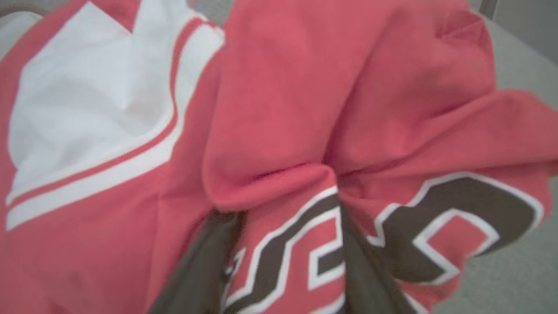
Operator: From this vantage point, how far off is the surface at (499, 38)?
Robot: The camera is 0.182 metres from the surface at (499, 38).
